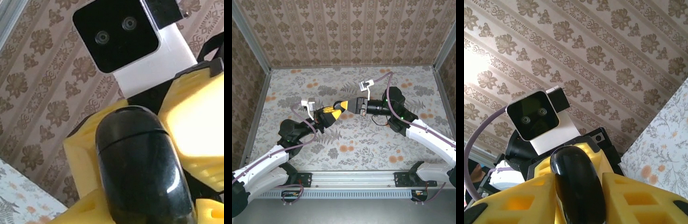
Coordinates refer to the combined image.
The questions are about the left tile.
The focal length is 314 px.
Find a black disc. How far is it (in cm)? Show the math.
Location: (138, 184)
Endpoints: (108, 208), (186, 181)
Apparent size = sqrt((186 - 108)^2 + (208 - 181)^2) = 83 px
Real size: about 2.0 cm
Depth = focal length * real size / apparent size = 314 * 2.0 / 83 = 7.6 cm
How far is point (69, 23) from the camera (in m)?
0.809
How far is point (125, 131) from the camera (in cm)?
8.0
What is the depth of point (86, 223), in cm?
7.3
